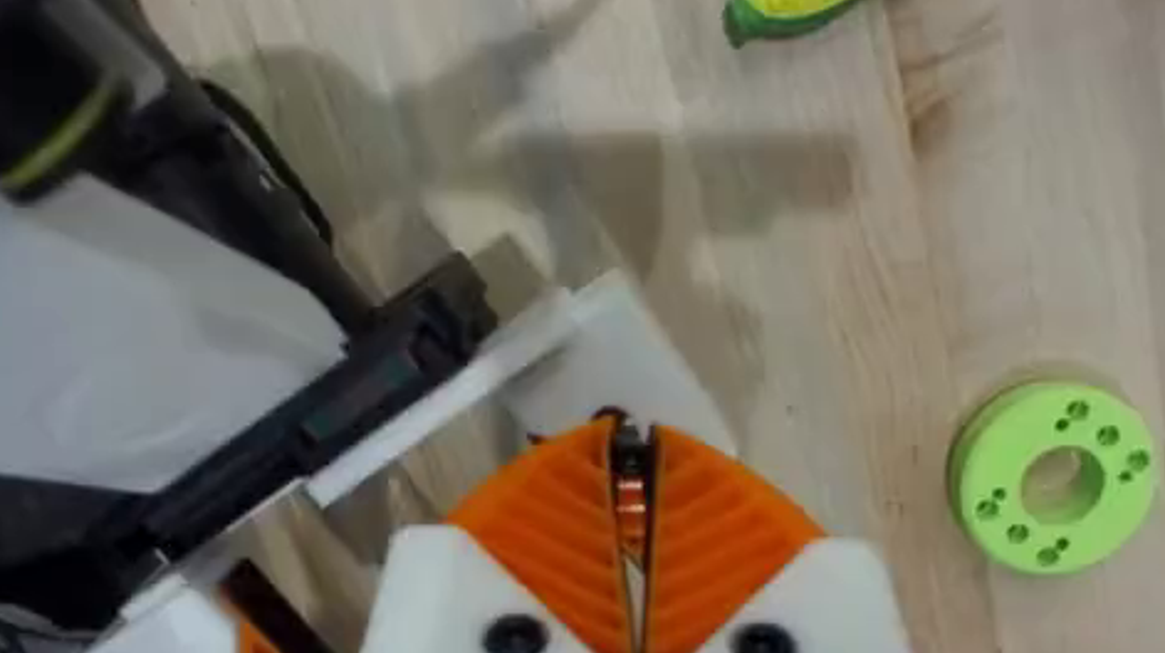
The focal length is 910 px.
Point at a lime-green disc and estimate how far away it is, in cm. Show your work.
Location: (1054, 463)
Edges: (983, 546), (1126, 403)
Size in pixels = √((1126 − 983)² + (546 − 403)²) = 202 px
Physical size ≈ 8.7 cm
Distance from the camera = focal length × physical size ÷ size in pixels = 910 × 8.7 ÷ 202 = 39.2 cm
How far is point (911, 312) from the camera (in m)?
0.399
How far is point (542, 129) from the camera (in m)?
0.374
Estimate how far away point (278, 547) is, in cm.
41.7
